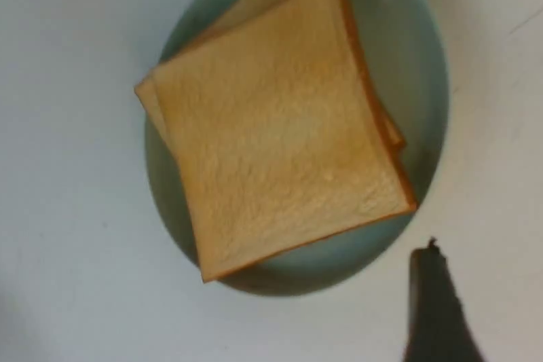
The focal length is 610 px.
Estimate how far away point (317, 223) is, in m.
0.29
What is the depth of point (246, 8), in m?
0.33
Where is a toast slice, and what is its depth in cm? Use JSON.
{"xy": [291, 172], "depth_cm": 30.2}
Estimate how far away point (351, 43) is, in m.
0.29
